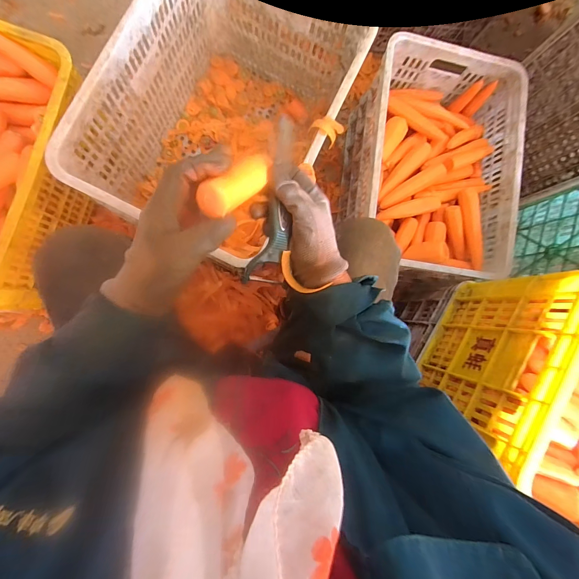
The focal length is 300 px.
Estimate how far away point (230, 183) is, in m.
0.270
